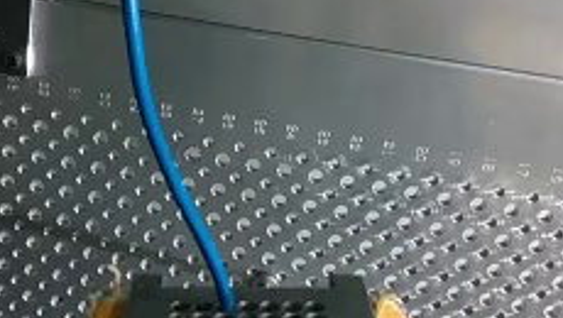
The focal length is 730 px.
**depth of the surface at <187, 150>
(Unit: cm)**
Around 46.7 centimeters.

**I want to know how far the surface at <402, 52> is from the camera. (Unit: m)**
It's roughly 0.444 meters from the lens.

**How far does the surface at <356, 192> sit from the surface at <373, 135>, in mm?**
I get 37 millimeters.

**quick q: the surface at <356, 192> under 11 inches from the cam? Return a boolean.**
False

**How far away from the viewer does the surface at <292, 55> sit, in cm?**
Close to 44.9 centimeters.

